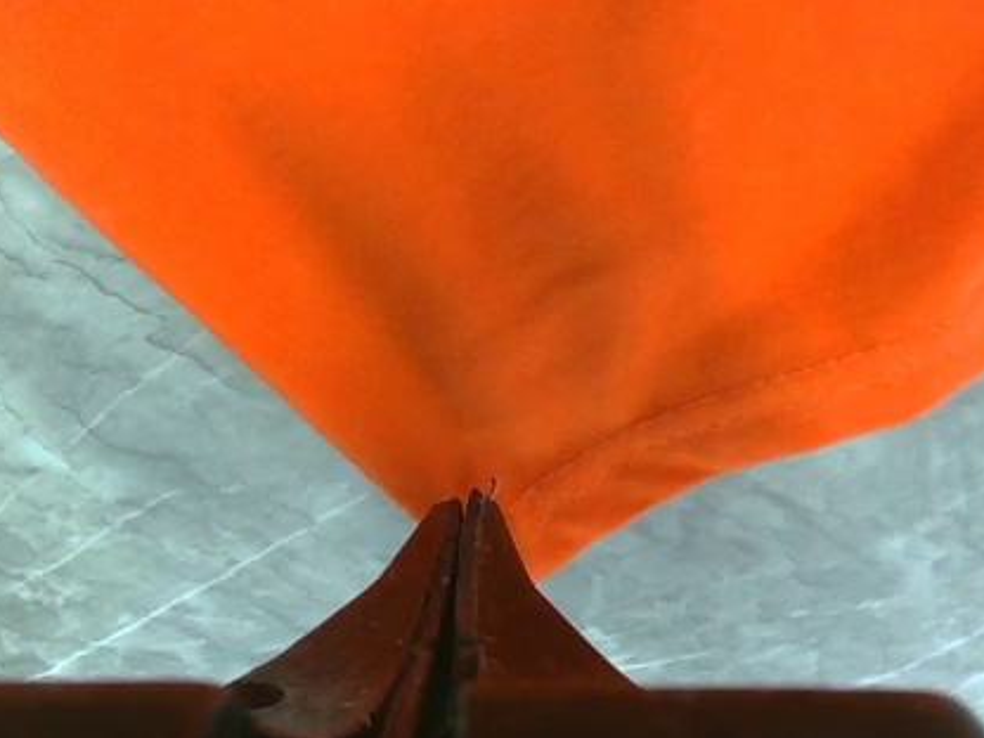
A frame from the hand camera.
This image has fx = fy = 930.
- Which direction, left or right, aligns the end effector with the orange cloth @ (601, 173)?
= right
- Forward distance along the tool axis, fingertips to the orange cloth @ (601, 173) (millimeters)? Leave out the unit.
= 19
